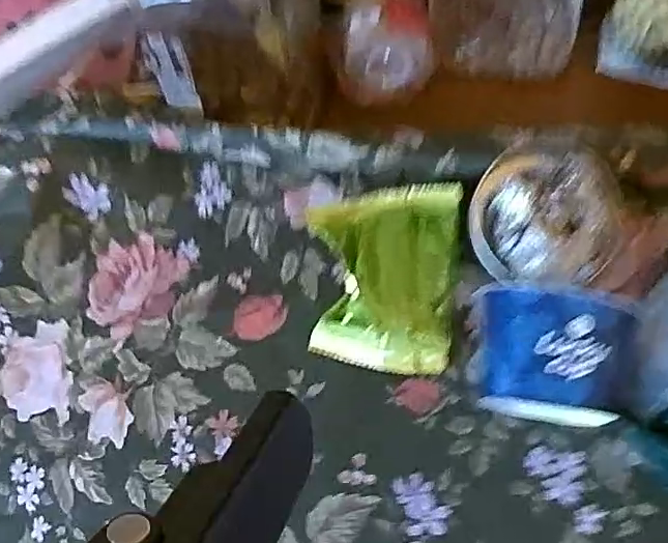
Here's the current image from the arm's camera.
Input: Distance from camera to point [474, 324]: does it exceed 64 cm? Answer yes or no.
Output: No
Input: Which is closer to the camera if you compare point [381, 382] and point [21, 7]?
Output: point [381, 382]
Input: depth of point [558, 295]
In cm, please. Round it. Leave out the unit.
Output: 23
